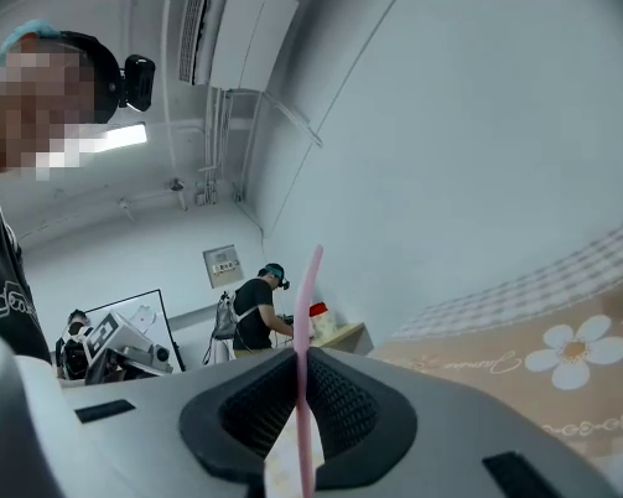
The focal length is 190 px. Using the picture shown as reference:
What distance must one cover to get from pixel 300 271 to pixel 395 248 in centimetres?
123.6

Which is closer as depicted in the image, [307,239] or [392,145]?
[392,145]

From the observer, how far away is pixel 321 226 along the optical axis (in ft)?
5.128

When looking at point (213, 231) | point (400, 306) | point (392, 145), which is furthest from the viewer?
point (213, 231)

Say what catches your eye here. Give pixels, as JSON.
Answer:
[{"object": "straw", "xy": [304, 316]}]

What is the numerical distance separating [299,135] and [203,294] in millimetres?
2152

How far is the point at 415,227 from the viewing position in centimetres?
89.8

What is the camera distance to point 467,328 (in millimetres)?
426

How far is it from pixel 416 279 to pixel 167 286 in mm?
2681

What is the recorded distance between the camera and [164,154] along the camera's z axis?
73.23 inches

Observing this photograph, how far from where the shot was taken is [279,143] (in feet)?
5.832

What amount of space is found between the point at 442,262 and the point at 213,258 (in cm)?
258.0

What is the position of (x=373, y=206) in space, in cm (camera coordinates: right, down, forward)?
(37.4, -25.9, 109.4)

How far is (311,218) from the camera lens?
65.28 inches

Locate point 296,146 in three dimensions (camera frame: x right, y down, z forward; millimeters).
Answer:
(-127, -917, 1565)

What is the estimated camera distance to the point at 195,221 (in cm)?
251.4

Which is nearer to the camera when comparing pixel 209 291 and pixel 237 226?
pixel 209 291

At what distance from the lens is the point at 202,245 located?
2.423 meters
